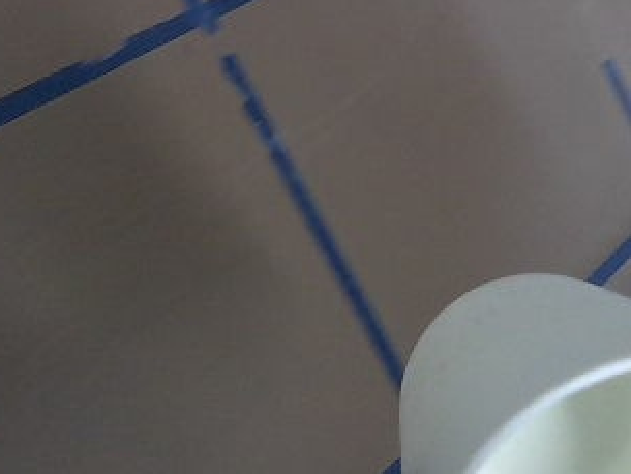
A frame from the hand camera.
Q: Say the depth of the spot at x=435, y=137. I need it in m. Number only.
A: 0.525
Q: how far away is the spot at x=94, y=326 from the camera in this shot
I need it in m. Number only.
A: 0.413
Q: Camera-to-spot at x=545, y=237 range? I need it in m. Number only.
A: 0.559
